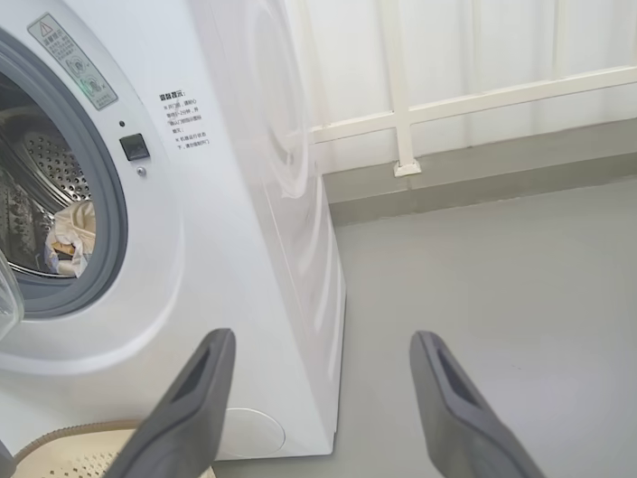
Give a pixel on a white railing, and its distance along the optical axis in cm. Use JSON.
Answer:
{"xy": [546, 89], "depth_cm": 132.8}

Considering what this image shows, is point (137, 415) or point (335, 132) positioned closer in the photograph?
point (137, 415)

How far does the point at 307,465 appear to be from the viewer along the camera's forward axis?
24.19 inches

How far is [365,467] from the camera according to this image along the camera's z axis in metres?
0.594

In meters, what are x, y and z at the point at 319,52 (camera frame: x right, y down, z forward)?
(-0.002, -0.540, 1.399)

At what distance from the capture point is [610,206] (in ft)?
3.680

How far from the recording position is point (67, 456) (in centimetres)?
58.9

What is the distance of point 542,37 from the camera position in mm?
1295

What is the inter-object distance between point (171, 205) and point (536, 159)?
3.737 feet

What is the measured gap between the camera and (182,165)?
0.414 metres

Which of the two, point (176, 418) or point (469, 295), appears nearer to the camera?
point (176, 418)

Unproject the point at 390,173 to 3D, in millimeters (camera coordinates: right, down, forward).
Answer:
(220, -201, 1439)

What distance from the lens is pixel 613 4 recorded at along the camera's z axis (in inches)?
48.26

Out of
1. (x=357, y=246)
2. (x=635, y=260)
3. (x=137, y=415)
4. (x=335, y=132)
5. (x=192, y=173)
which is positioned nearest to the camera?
(x=192, y=173)

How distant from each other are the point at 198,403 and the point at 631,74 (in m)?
1.539

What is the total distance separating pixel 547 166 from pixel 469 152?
0.276 m

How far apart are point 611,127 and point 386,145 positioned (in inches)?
25.81

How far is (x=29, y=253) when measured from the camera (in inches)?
25.16
